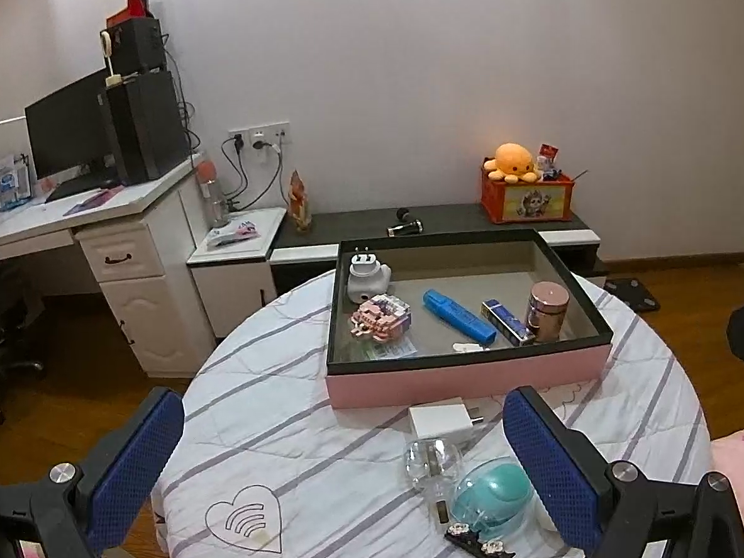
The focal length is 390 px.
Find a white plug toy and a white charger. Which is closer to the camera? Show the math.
White plug toy: at (368, 279), depth ≈ 46.6 cm
White charger: at (441, 422), depth ≈ 30.3 cm
Compare the depths: 30.3 < 46.6
Closer to the camera: white charger
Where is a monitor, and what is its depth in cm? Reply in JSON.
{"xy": [66, 141], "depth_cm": 124.9}
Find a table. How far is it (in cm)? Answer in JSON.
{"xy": [287, 468], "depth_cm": 29.8}
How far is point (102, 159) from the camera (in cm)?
134.9
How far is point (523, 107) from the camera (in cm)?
128.1
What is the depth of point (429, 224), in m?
1.354
